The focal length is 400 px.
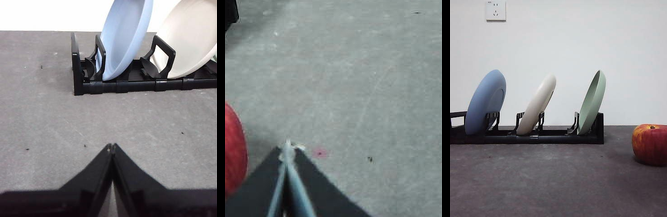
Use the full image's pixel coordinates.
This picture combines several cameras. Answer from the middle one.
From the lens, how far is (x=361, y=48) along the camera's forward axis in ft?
1.376

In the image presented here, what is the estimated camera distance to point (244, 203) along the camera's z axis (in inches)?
3.54

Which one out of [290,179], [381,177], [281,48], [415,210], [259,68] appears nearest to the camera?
[290,179]

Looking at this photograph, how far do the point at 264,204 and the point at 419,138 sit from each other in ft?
0.766

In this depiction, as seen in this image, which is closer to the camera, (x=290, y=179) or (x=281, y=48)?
(x=290, y=179)

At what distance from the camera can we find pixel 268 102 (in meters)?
0.349

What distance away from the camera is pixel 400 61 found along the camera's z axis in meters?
0.396

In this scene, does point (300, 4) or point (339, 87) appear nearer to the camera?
point (339, 87)

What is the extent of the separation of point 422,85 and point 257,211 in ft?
0.965

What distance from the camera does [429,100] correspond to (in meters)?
0.345

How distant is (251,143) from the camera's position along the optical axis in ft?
1.014

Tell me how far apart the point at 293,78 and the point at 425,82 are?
0.121 metres

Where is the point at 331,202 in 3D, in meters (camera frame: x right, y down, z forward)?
(-0.001, 0.021, 0.094)

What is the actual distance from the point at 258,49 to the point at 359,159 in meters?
0.192

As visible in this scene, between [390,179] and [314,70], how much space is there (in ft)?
0.491

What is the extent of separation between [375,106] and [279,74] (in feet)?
0.337

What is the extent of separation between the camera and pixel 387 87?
0.362 meters

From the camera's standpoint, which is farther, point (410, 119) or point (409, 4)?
point (409, 4)

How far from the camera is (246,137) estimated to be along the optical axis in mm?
315

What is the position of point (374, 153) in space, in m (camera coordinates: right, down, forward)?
(0.030, 0.032, 0.299)

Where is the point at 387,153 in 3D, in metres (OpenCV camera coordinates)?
(0.038, 0.032, 0.299)

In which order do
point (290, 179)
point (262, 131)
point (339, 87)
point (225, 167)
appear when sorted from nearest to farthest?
point (290, 179), point (225, 167), point (262, 131), point (339, 87)

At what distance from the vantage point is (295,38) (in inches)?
17.38
